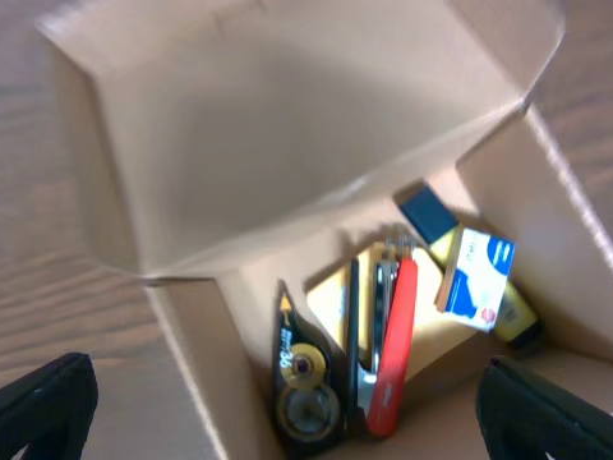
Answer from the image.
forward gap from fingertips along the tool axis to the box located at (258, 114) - 5.6 in.
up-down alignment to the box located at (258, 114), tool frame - Up: 1.3 in.
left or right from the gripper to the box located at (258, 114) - Left.
